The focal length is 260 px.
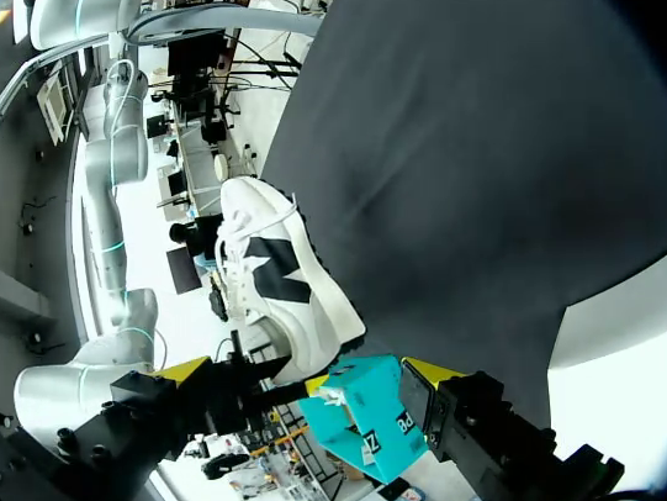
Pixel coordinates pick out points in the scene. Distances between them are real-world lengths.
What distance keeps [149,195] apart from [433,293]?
414.5 centimetres

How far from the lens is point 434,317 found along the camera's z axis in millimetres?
432

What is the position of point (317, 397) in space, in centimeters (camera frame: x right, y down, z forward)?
(-4.6, 51.1, 80.2)

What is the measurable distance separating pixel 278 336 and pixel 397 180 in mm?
311

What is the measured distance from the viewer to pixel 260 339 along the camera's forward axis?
3.217 metres

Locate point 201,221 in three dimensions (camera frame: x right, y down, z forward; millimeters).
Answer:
(-1234, -287, 2223)

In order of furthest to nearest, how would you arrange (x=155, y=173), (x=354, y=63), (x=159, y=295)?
(x=155, y=173), (x=159, y=295), (x=354, y=63)

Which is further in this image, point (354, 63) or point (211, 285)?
point (211, 285)

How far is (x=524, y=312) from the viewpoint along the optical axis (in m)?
0.286

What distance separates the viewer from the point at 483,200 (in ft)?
1.016

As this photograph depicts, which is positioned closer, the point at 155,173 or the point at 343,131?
the point at 343,131

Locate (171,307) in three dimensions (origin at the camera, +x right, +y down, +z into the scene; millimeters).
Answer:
(-2062, 724, 2822)

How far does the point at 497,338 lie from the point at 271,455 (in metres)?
3.513

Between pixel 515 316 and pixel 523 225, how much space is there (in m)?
0.129

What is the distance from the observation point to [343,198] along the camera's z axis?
1.818 ft

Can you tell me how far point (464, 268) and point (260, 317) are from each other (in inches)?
11.77

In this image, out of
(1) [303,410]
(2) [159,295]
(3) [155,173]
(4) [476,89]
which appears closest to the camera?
(4) [476,89]

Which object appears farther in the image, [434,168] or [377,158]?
[377,158]

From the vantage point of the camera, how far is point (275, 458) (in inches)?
100.38

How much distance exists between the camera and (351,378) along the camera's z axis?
50.9 centimetres

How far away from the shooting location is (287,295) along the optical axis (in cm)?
28.1

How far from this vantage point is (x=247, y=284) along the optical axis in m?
0.286

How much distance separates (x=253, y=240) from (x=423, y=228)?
0.267m
